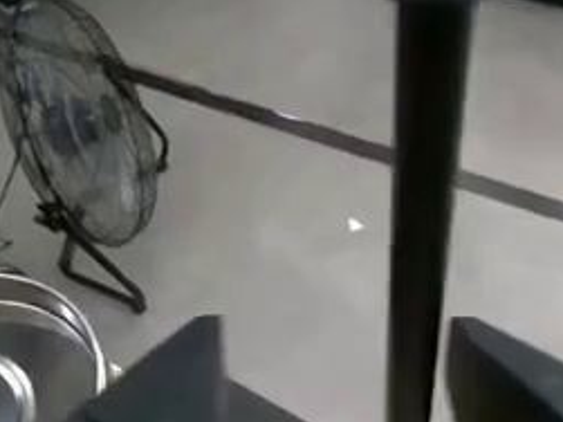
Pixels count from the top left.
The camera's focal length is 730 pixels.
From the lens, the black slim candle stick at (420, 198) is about 0.07 m away.
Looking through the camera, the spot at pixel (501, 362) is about 0.09 m away.
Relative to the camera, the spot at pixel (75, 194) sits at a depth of 1.48 m.
